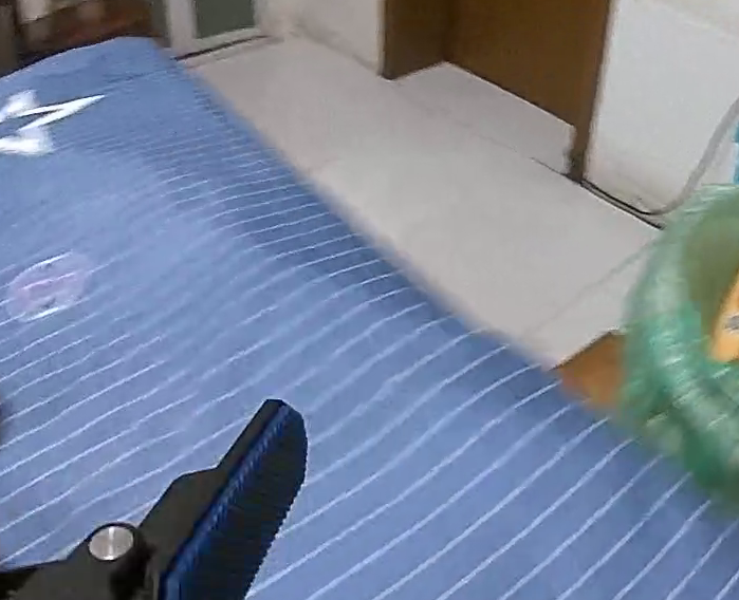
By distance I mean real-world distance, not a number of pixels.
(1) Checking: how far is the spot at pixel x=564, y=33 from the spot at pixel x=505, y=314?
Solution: Roughly 1.022m.
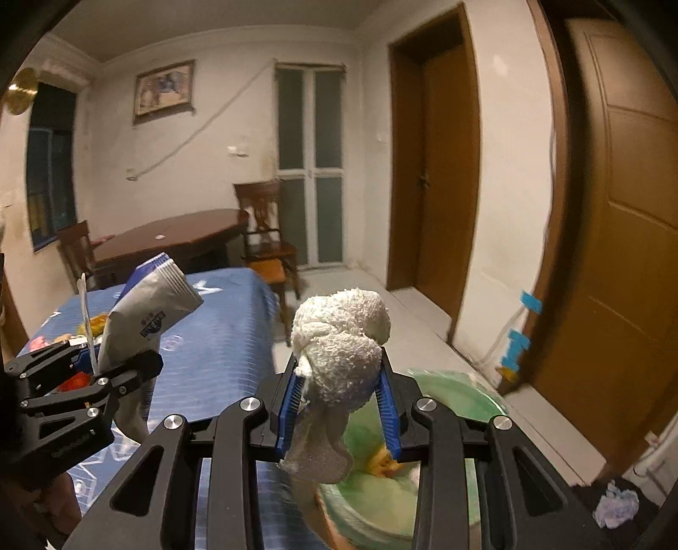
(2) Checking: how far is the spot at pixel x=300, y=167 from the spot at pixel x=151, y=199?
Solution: Roughly 1.515m.
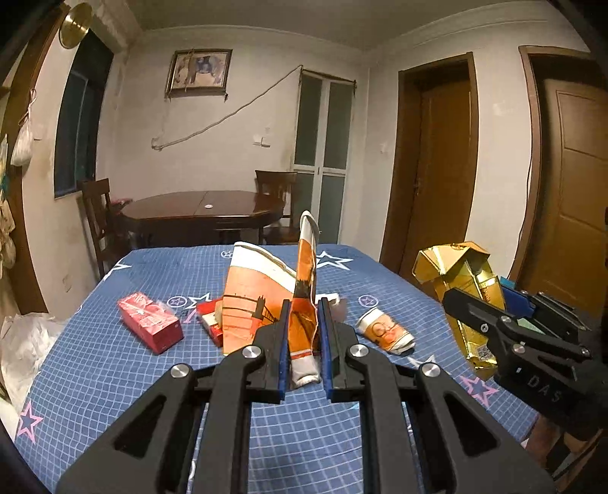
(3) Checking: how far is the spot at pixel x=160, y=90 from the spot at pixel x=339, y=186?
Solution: Roughly 2.334m.
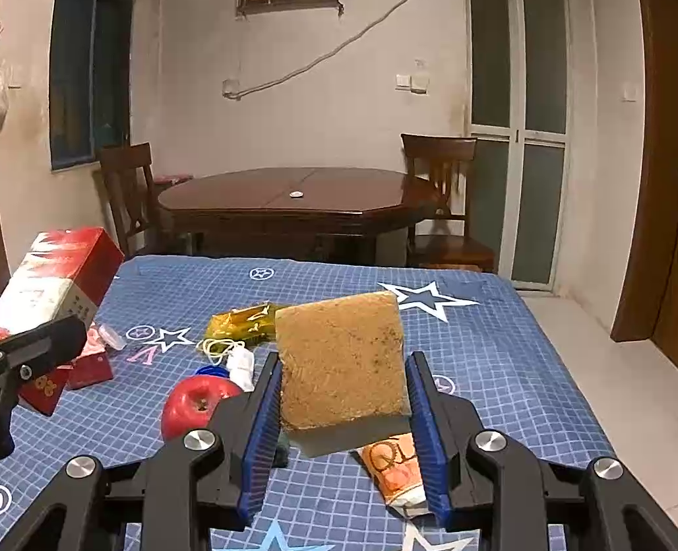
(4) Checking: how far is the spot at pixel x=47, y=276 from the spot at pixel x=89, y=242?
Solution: Roughly 0.035m.
